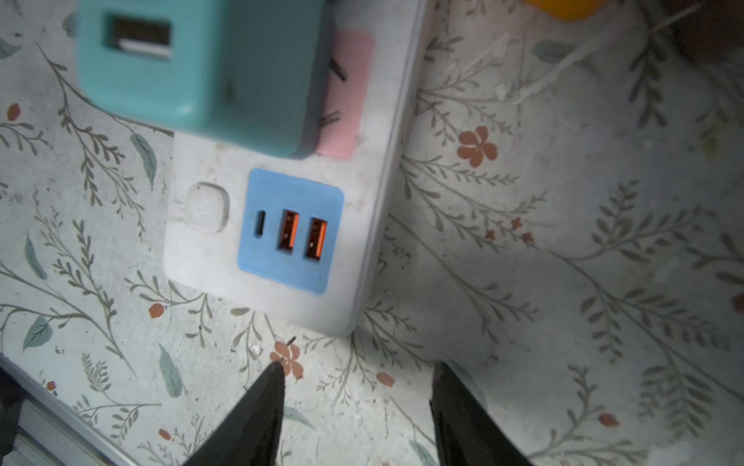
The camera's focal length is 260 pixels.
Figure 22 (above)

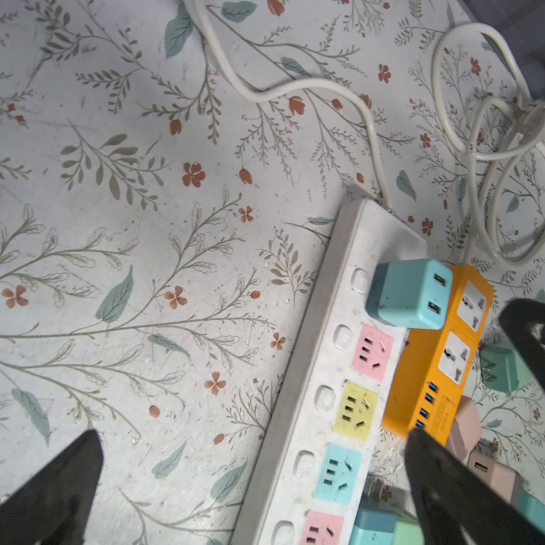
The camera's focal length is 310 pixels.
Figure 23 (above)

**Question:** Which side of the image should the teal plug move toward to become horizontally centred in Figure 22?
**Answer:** right

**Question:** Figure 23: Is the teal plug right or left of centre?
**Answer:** right

